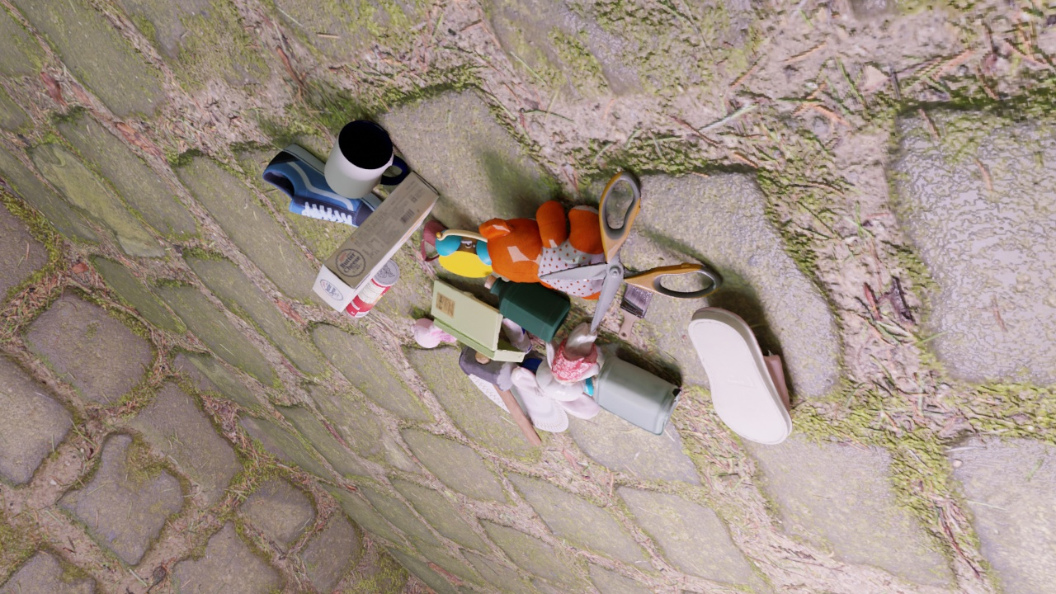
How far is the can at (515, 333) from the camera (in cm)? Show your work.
Edge pixels: (505, 317), (527, 352)
True size across the view: about 7.0 cm
Size in the image = sqrt((527 - 505)^2 + (352 - 317)^2) = 41 px
Focal length: about 760 px
Distance = focal length * true size / size in the image = 760 * 7.0 / 41 = 129.8 cm
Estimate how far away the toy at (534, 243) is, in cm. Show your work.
Edge pixels: (487, 250), (603, 250)
True size across the view: about 15.7 cm
Size in the image = 603 - 487 = 116 px
Distance = focal length * true size / size in the image = 760 * 15.7 / 116 = 102.9 cm
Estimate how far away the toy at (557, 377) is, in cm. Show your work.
Edge pixels: (583, 321), (583, 419)
True size across the view: about 15.5 cm
Size in the image = 419 - 321 = 98 px
Distance = focal length * true size / size in the image = 760 * 15.5 / 98 = 120.2 cm
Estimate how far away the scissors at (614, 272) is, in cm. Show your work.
Edge pixels: (613, 175), (712, 292)
True size across the view: about 18.8 cm
Size in the image = sqrt((712 - 613)^2 + (292 - 175)^2) = 153 px
Distance = focal length * true size / size in the image = 760 * 18.8 / 153 = 93.4 cm
